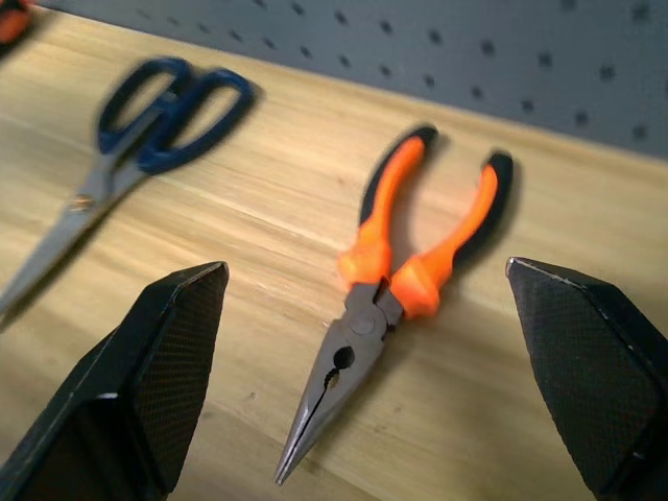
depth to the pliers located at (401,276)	0.159 metres
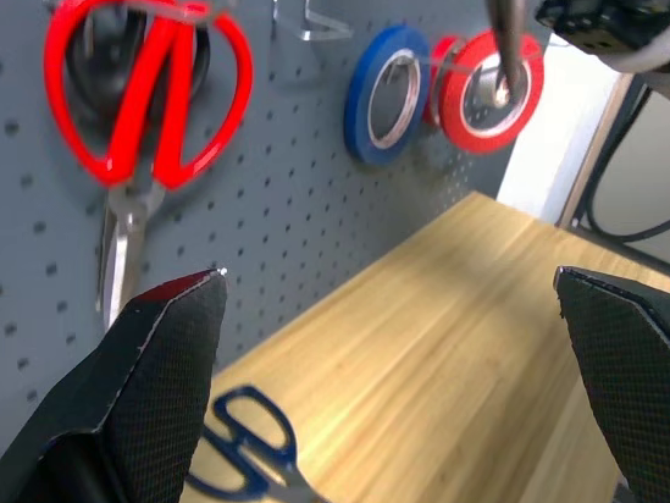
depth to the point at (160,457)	0.071 metres
